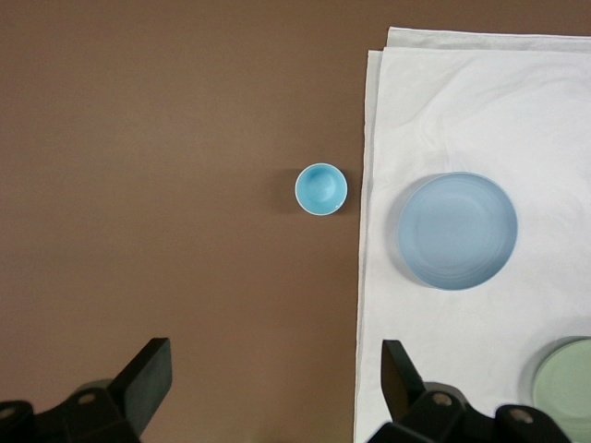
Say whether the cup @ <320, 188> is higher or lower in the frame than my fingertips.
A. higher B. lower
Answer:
A. higher
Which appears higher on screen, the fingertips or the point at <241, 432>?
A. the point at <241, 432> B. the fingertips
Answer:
B. the fingertips
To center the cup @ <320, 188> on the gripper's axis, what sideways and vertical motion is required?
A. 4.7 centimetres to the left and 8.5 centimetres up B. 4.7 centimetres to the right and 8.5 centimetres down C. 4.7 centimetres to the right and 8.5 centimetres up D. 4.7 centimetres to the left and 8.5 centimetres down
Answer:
C. 4.7 centimetres to the right and 8.5 centimetres up
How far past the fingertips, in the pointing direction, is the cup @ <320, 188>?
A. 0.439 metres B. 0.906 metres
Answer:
A. 0.439 metres
